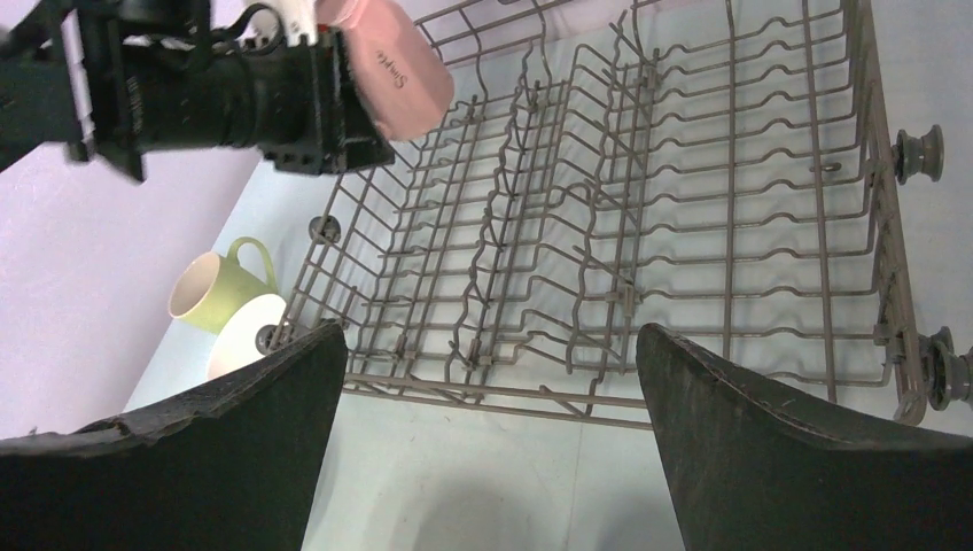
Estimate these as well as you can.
Question: Hey, is the dish rack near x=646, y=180 within 80 centimetres of your fingertips right now?
Answer: Yes

